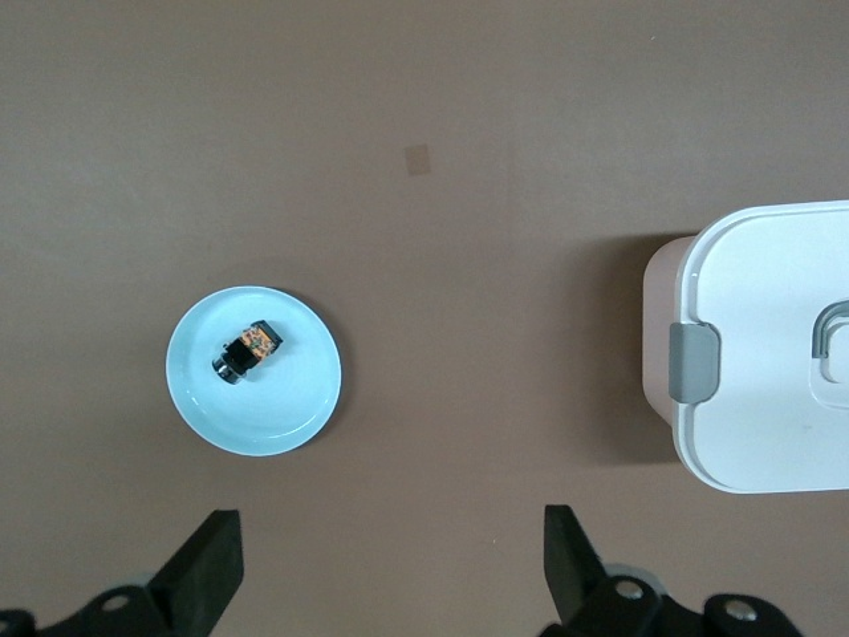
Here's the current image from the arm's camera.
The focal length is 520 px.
width of the light blue plate @ (267, 414) ... 19 cm.
